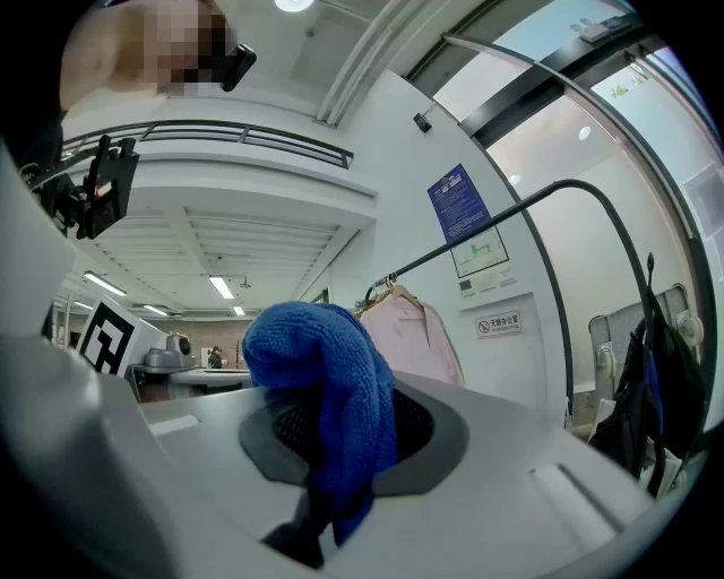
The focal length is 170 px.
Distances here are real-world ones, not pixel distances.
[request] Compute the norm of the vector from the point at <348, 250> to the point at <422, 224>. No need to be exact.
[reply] 112 centimeters.
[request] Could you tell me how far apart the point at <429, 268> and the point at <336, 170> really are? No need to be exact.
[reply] 124 centimeters.
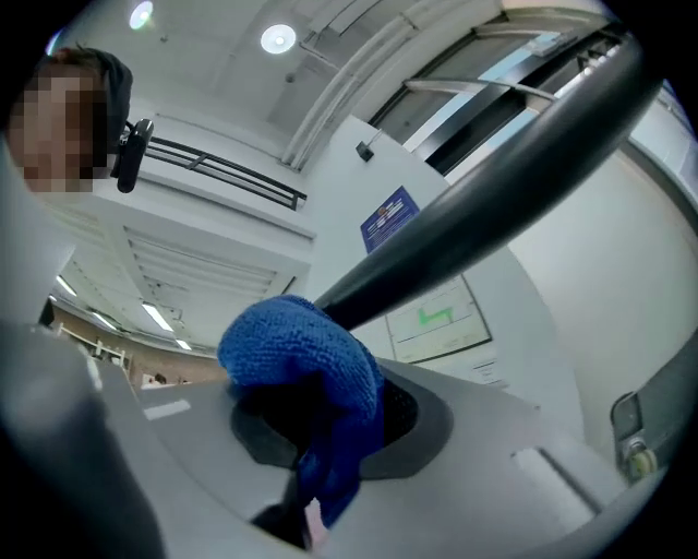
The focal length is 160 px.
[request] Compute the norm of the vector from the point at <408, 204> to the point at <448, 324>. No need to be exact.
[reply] 47 centimeters.
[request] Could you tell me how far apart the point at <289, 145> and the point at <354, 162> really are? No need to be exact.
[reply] 205 centimeters.
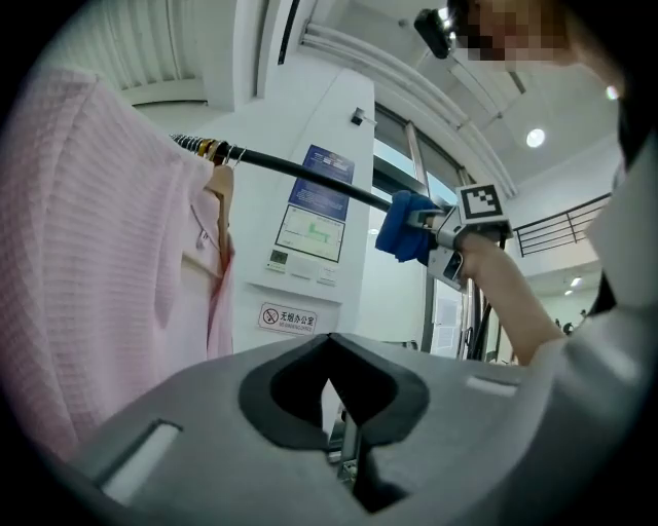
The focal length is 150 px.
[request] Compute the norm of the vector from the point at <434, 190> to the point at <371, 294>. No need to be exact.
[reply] 192 centimeters.
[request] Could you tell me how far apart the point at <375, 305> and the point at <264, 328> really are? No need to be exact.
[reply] 78 centimeters.
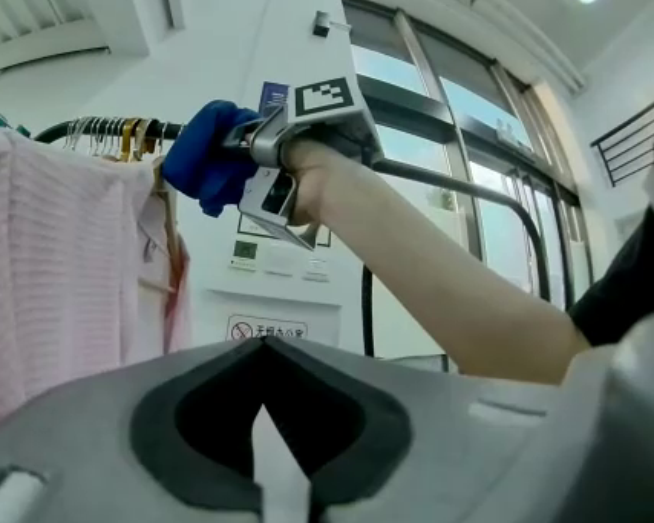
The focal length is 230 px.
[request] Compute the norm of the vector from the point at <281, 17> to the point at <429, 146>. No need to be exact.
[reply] 130 centimeters.
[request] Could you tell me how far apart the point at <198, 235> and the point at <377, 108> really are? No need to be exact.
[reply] 139 centimeters.
